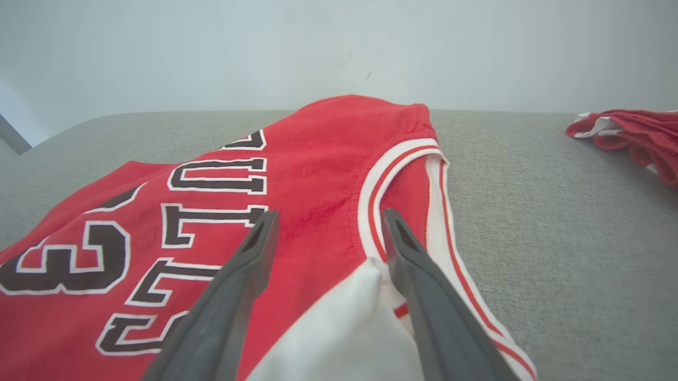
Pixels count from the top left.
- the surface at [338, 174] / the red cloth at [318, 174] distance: 14 millimeters
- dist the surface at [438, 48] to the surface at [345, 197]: 385 millimeters
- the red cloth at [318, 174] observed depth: 171 millimeters
